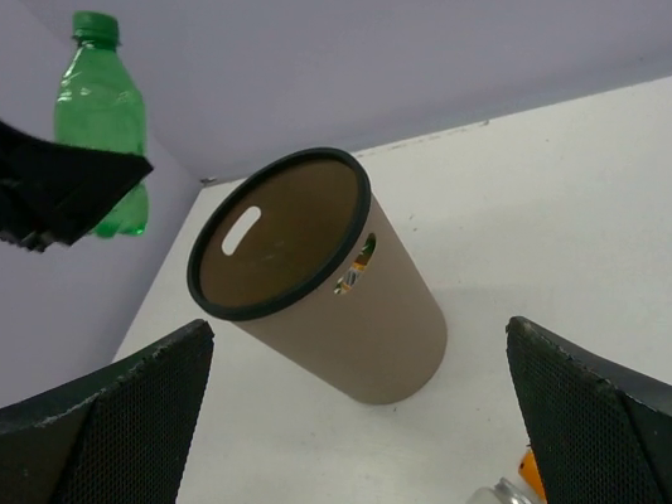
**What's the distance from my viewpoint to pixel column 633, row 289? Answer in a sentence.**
From where the picture was taken, pixel column 633, row 289 is about 49.7 cm away.

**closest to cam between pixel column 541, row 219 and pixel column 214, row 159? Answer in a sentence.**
Of pixel column 541, row 219 and pixel column 214, row 159, the one in front from the camera's view is pixel column 541, row 219.

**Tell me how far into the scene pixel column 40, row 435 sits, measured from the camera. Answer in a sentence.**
In this image, the depth of pixel column 40, row 435 is roughly 7.1 cm.

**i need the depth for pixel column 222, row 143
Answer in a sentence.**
From the lens, pixel column 222, row 143 is about 105.8 cm away.

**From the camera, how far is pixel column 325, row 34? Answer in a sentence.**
Measured from the camera, pixel column 325, row 34 is 78.3 cm away.

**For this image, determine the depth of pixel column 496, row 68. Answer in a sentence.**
Looking through the camera, pixel column 496, row 68 is about 74.7 cm away.

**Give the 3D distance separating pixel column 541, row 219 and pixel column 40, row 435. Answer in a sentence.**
In the real scene, pixel column 541, row 219 and pixel column 40, row 435 are separated by 61.9 cm, point to point.

